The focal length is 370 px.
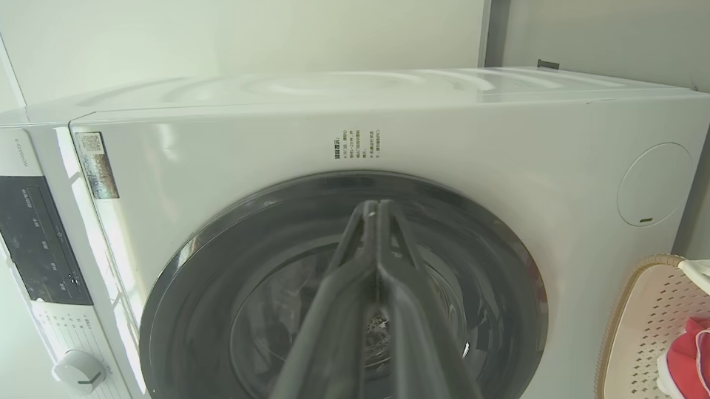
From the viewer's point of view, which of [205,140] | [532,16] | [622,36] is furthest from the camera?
[532,16]

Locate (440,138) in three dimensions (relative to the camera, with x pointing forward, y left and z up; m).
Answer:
(0.398, -0.095, 0.067)

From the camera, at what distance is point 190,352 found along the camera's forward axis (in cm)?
45.7

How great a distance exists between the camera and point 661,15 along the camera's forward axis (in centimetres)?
49.5

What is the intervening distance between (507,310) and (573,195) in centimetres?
16.8

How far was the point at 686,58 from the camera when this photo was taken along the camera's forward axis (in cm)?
45.6

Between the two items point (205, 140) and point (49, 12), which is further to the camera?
point (49, 12)

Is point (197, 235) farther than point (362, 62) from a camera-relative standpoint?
No

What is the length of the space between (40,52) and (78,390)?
0.782 metres

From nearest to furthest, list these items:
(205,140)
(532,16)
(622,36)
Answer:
1. (205,140)
2. (622,36)
3. (532,16)

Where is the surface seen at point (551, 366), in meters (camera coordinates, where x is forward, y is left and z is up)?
(0.515, -0.295, -0.253)

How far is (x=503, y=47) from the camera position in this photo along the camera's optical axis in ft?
3.113

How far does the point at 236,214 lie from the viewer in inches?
15.82

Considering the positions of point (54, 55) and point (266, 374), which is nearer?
point (266, 374)

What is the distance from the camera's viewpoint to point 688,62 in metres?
0.454

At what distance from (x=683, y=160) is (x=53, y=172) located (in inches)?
28.90

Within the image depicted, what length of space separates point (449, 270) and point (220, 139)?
0.302m

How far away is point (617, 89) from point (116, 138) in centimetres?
59.7

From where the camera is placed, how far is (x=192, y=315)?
0.438 m

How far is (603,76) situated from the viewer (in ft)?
2.003

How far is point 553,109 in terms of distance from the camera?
0.394m

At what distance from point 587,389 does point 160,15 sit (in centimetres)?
113.1

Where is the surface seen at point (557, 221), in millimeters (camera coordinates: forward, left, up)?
(435, -255, -28)
